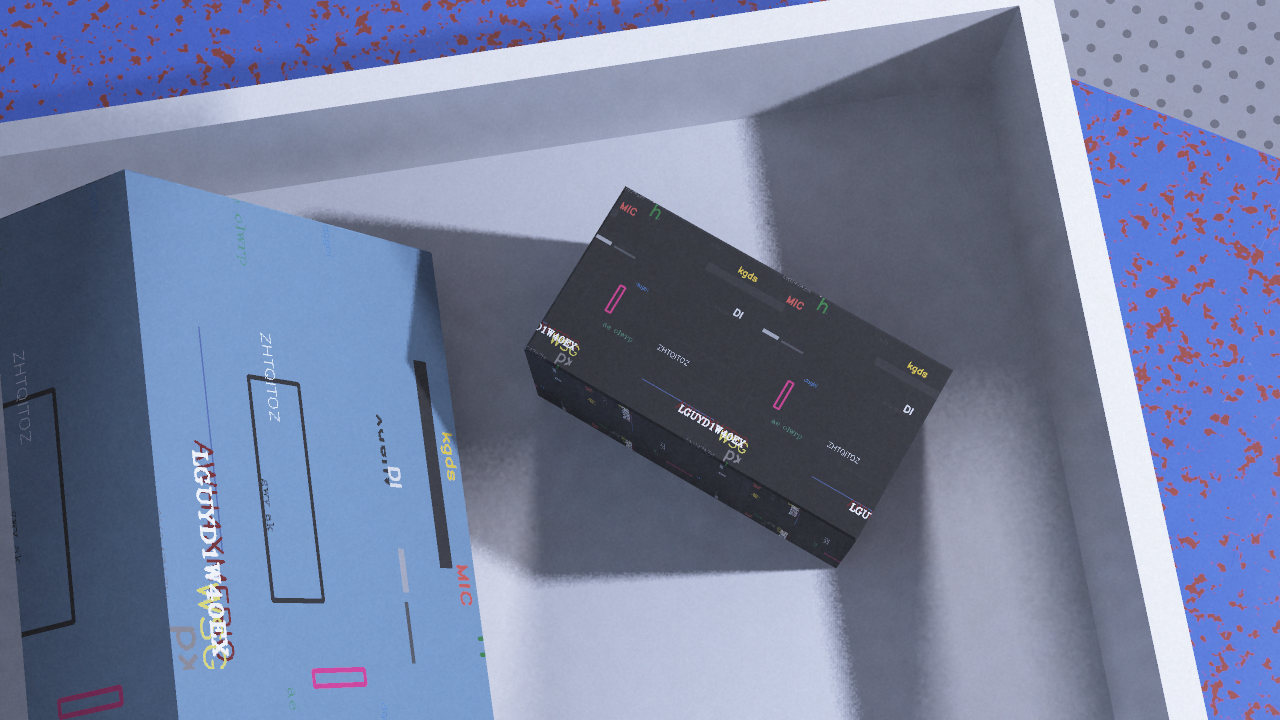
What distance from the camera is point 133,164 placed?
0.674 meters

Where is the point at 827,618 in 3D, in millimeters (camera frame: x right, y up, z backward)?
(66, -90, -682)

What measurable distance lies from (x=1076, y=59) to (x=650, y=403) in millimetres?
1023

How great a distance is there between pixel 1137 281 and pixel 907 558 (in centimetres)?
13.4

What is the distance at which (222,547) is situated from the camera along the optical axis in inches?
21.87

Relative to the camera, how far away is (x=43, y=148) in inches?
25.53

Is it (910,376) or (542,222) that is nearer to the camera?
(910,376)

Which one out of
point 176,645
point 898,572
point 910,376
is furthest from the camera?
point 898,572

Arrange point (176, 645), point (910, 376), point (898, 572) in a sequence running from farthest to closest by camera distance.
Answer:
1. point (898, 572)
2. point (910, 376)
3. point (176, 645)

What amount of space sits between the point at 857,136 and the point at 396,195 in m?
0.172

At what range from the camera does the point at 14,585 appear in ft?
2.259

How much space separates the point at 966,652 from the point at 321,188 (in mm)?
287

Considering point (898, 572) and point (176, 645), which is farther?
point (898, 572)

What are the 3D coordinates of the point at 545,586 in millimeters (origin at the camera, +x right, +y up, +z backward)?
(-33, -80, -686)

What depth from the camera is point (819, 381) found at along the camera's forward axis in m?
0.626

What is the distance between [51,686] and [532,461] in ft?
0.662

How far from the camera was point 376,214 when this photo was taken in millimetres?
717

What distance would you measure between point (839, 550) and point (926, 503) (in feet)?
0.189

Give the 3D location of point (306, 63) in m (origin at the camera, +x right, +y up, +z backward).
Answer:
(-0.125, 0.112, -0.734)

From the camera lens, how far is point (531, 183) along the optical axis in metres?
0.719

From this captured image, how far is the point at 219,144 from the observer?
0.668 meters

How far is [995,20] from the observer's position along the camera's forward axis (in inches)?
26.21
